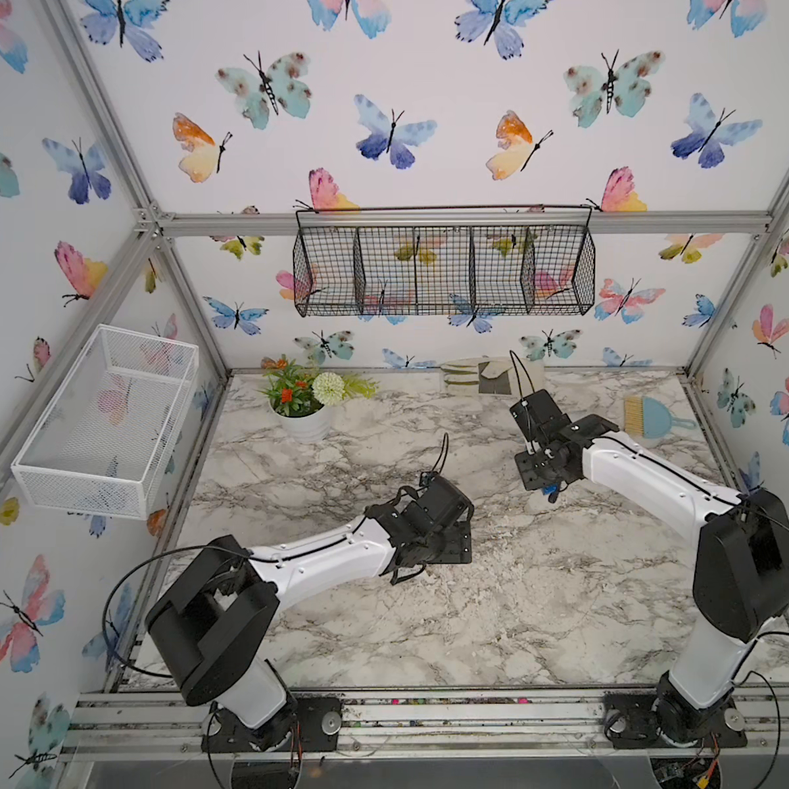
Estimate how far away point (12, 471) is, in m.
0.589
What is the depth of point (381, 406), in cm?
117.0
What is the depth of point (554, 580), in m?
0.901
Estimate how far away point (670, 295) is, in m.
1.107
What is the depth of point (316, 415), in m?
1.001
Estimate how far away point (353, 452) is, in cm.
108.9
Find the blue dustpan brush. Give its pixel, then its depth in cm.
(644, 417), 113.8 cm
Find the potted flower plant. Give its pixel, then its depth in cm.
(291, 390), 97.7 cm
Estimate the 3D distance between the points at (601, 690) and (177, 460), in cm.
95.1
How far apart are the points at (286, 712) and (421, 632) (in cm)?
25.7
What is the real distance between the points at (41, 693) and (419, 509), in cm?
60.6
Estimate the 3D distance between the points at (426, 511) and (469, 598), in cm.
29.0
